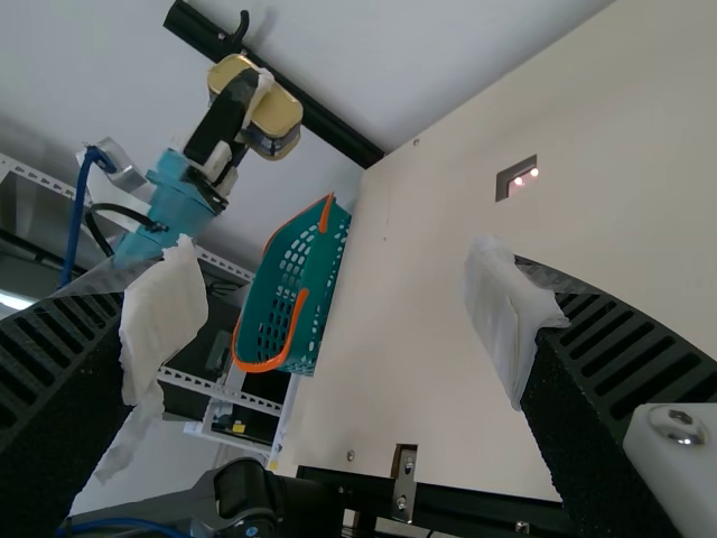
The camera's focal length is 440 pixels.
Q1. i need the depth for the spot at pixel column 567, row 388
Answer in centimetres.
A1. 7.8 centimetres

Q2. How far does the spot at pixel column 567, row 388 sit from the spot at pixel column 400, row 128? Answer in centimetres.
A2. 88.2 centimetres

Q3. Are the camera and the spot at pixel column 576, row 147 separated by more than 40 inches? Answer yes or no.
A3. no

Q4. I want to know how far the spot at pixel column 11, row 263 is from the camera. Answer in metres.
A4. 1.330 metres

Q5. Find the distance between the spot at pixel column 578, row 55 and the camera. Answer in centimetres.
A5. 57.5 centimetres

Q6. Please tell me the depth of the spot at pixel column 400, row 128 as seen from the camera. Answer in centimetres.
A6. 90.3 centimetres

